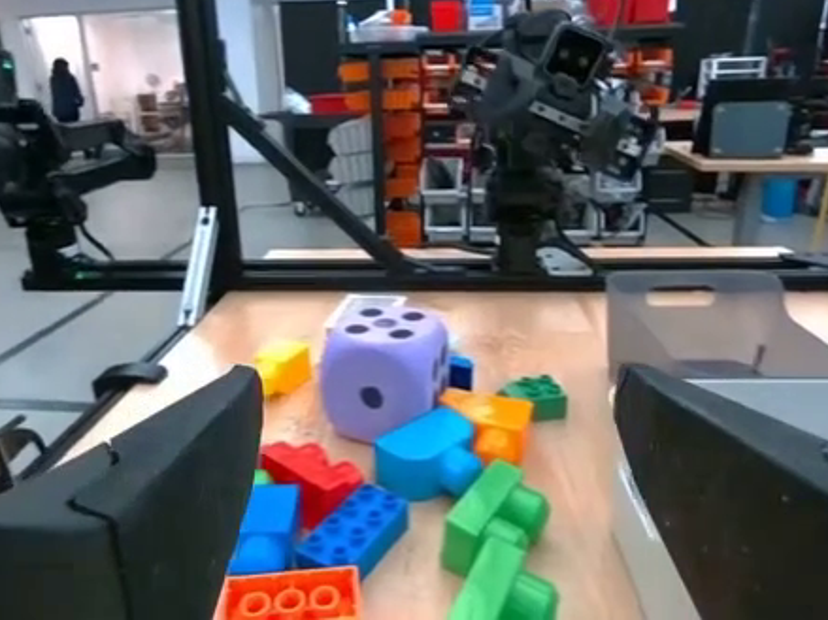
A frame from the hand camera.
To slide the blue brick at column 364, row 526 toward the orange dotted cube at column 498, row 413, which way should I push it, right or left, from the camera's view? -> Right
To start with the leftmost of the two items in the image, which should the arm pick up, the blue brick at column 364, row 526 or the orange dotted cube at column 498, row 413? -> The blue brick
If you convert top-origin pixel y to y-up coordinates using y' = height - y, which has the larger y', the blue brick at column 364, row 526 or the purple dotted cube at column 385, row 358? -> The purple dotted cube
